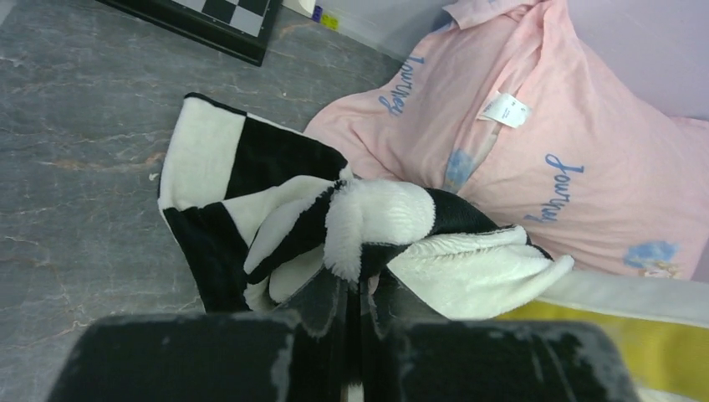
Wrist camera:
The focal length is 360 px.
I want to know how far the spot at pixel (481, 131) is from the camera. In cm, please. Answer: 45.4
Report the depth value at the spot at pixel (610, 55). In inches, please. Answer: 23.3
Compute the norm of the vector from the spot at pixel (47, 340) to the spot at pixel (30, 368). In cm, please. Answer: 2.3
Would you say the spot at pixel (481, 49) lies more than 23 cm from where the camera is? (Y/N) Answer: Y
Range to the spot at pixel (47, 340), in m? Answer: 0.329
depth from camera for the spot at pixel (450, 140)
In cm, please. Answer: 47.2
